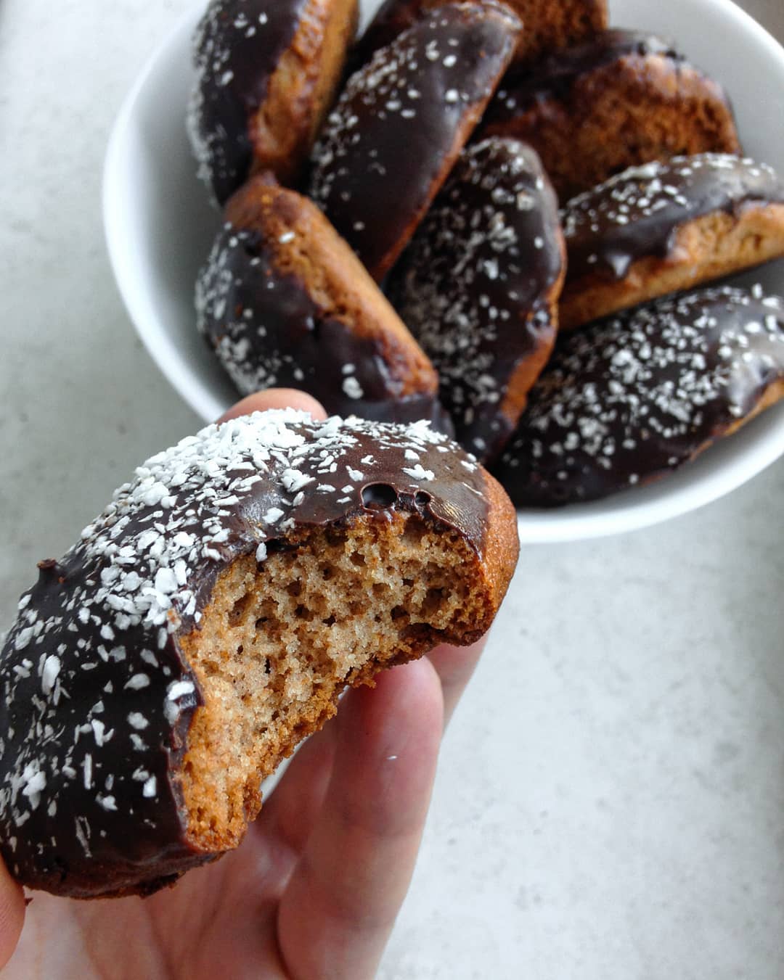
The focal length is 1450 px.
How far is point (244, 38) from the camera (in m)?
0.28
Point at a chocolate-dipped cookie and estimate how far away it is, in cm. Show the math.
Location: (486, 287)
Opposite edges: (477, 455), (494, 137)
Size in pixels = √((494 - 477)² + (455 - 137)²) = 318 px
Physical size ≈ 6.3 cm
Distance from the camera = focal length × physical size / size in pixels = 1450 × 6.3 / 318 = 28.7 cm
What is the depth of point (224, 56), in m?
0.28
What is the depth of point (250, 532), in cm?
21.9
